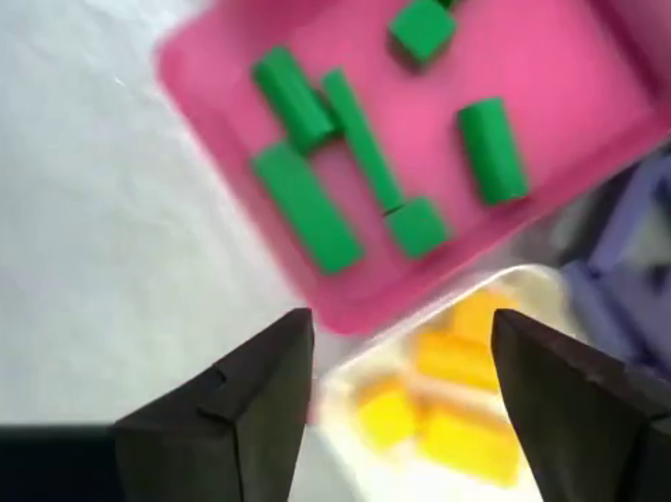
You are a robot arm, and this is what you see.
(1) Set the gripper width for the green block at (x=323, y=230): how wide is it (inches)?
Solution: 1.1 in
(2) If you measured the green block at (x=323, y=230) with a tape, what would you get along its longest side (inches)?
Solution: 3.5 in
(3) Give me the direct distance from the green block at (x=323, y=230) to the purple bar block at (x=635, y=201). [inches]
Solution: 7.5 in
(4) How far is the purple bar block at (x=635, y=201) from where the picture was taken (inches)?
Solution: 10.7 in
